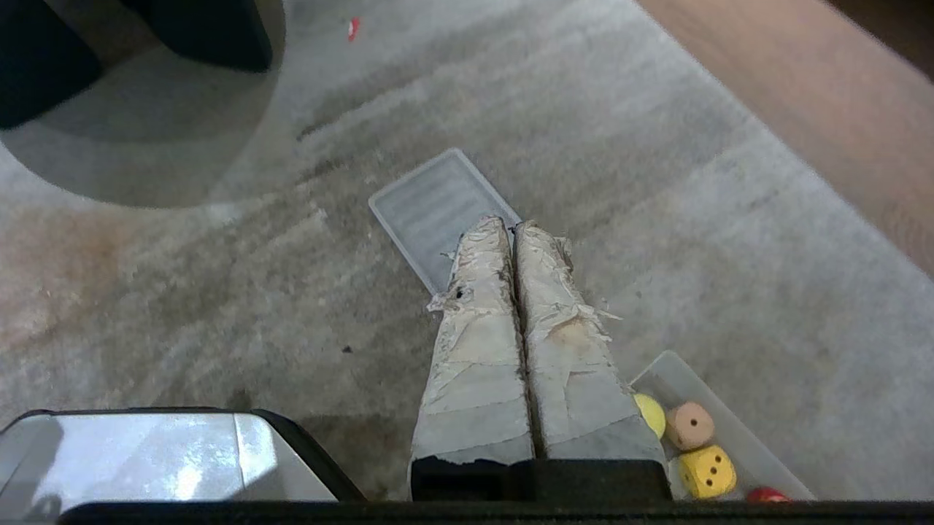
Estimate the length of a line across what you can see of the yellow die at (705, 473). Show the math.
Real size ≈ 5.8 cm
Edges: (684, 480), (732, 465)
Size in the image = √((732 - 684)² + (480 - 465)²) = 50 px
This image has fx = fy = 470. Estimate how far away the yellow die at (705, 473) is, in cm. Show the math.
Distance from the camera = focal length × real size / size in the image = 470 × 5.8 / 50 = 54.5 cm
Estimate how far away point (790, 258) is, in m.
0.698
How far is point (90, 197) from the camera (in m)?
0.825
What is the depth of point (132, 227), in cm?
79.4
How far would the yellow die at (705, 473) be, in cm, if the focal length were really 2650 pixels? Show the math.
Distance from the camera = focal length × real size / size in the image = 2650 × 5.8 / 50 = 307.4 cm
